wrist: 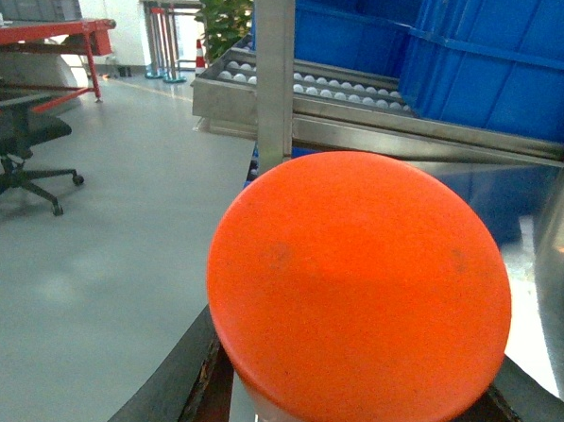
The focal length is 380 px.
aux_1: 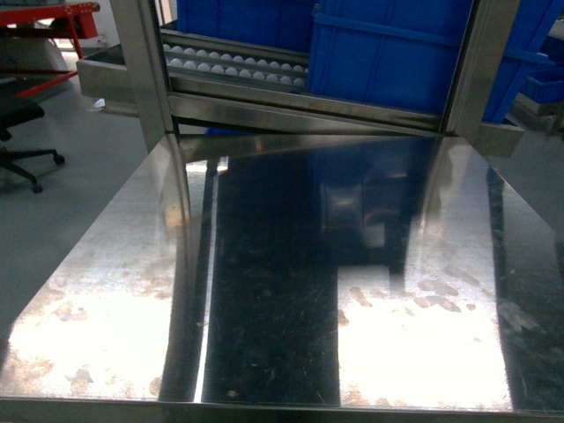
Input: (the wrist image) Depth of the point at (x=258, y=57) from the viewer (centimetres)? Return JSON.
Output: {"value_cm": 65.4}
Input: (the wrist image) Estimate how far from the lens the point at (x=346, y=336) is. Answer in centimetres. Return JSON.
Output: {"value_cm": 6.1}
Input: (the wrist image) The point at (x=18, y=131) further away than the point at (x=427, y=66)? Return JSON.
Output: {"value": true}
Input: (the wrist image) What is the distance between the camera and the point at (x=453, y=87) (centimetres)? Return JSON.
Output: {"value_cm": 76.7}
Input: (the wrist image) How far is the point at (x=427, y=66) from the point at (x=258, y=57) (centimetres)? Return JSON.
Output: {"value_cm": 41.4}
